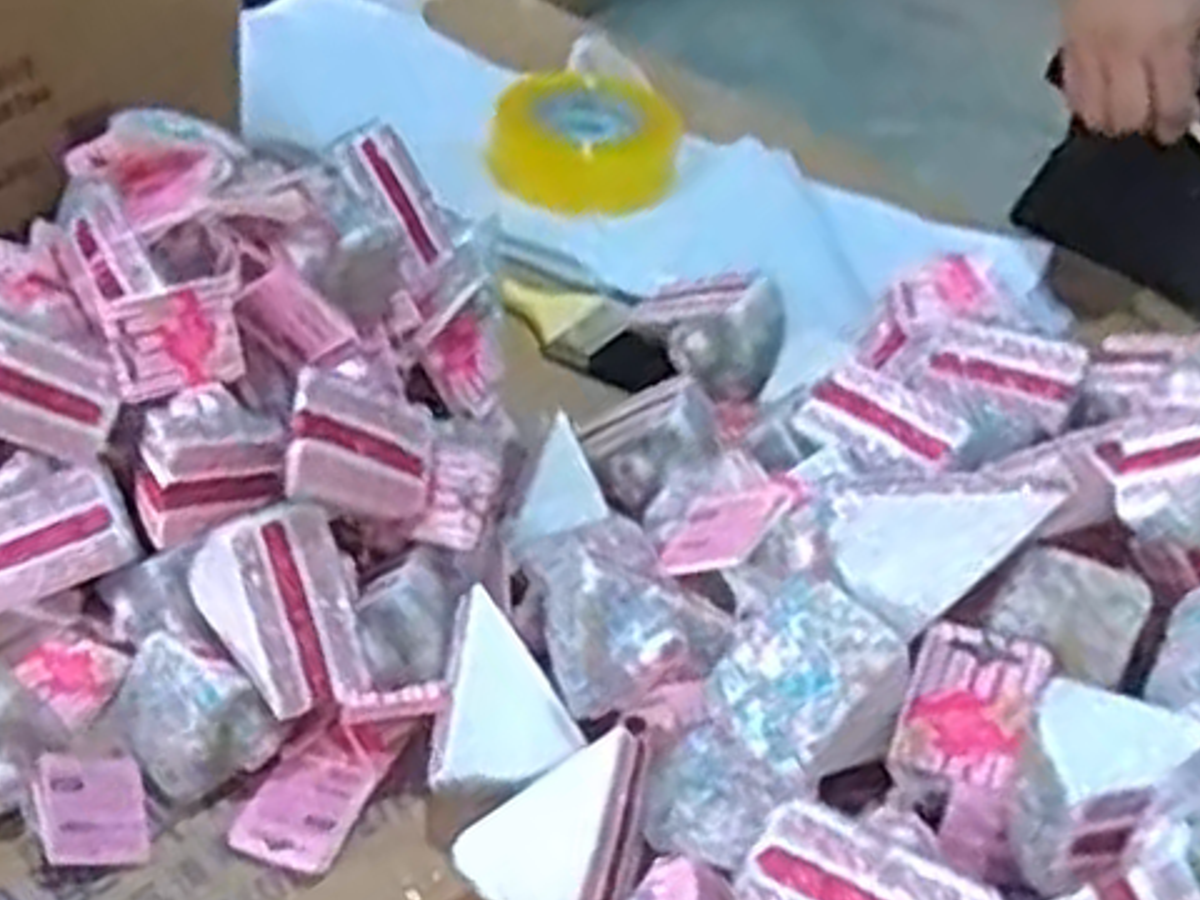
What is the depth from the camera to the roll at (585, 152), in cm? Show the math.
Opposite edges: (487, 144), (680, 144)
Actual span parallel to the image plane: about 13.8 cm
Span in the image = 680 - 487 = 193 px
Focal length: about 1590 px
Distance = focal length * actual span / span in the image = 1590 * 13.8 / 193 = 113.7 cm
